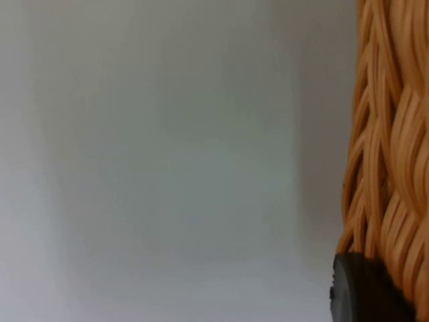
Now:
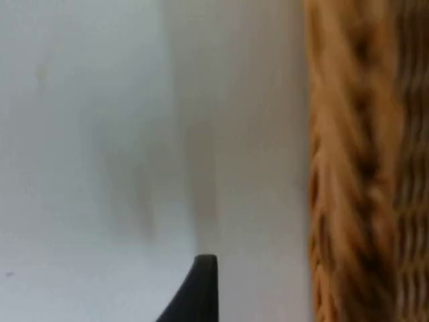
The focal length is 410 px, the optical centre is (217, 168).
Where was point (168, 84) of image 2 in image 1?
out of view
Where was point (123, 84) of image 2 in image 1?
out of view
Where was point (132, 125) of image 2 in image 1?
out of view
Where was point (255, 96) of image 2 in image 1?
out of view
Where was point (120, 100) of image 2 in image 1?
out of view
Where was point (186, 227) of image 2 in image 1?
out of view
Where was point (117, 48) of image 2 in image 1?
out of view
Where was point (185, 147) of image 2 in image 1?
out of view
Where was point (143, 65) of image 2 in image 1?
out of view
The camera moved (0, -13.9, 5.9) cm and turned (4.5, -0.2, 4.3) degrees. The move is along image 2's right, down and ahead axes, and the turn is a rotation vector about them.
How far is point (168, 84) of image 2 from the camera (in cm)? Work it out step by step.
In image 1: out of view, so can't triangulate
Depth ≈ 14.4 cm
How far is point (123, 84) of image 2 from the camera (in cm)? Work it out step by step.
In image 1: out of view, so can't triangulate
Depth ≈ 13.9 cm
